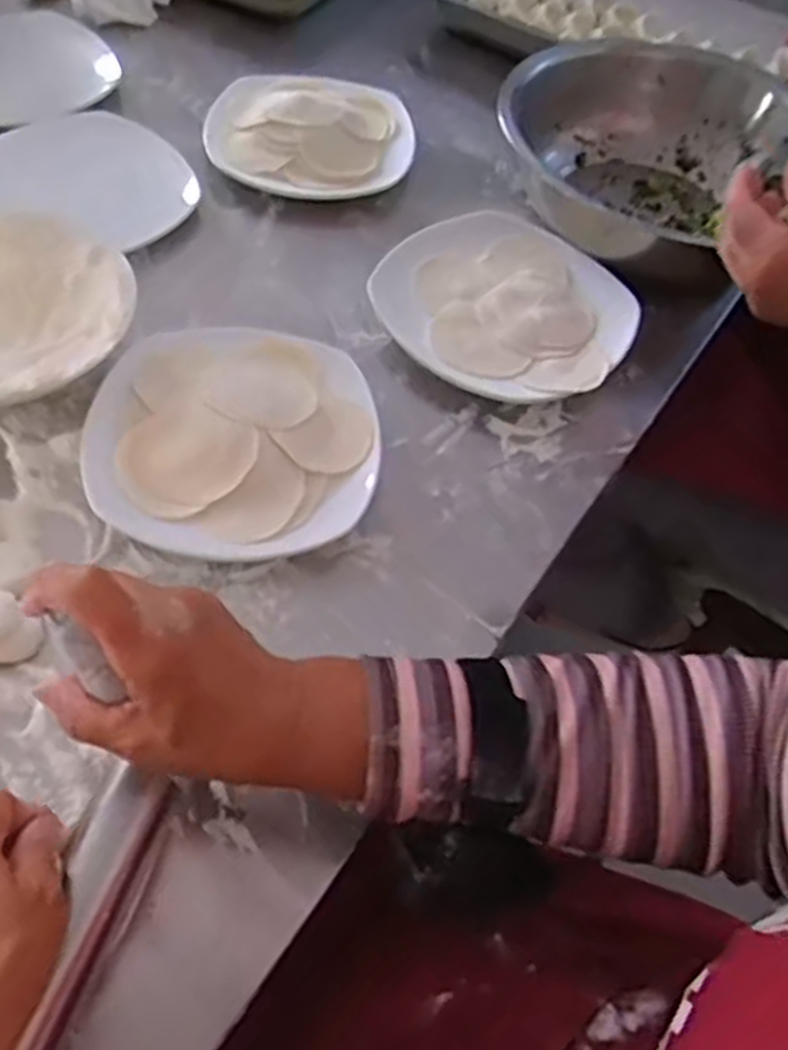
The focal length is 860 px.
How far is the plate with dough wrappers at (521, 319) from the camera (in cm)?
65.8
